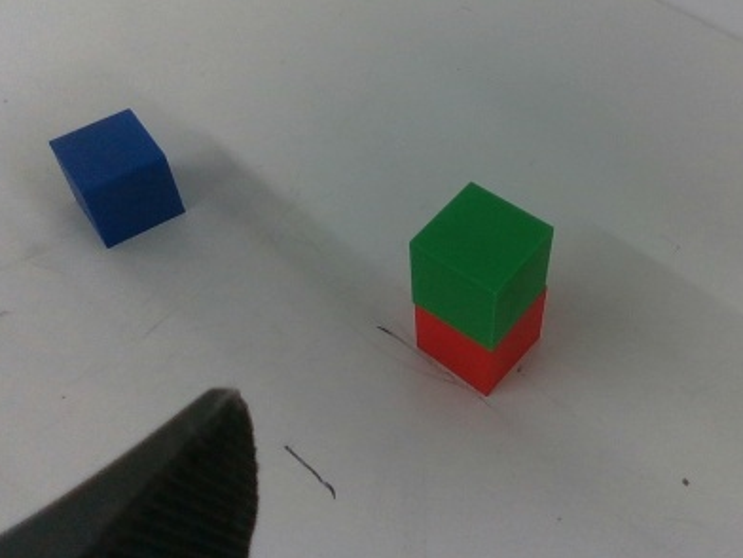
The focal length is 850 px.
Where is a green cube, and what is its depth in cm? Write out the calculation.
Pixel: (482, 247)
Endpoints: (443, 319), (513, 208)
Size in the image = sqrt((513 - 443)^2 + (319 - 208)^2) = 131 px
True size ≈ 6.5 cm
Depth = focal length * true size / size in the image = 850 * 6.5 / 131 = 42.2 cm
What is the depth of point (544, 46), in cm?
65.8
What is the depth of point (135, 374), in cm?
45.7
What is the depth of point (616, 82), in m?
0.633
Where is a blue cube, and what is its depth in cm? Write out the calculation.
Pixel: (112, 158)
Endpoints: (95, 124), (145, 230)
Size in the image = sqrt((145 - 95)^2 + (230 - 124)^2) = 117 px
True size ≈ 6.8 cm
Depth = focal length * true size / size in the image = 850 * 6.8 / 117 = 49.4 cm
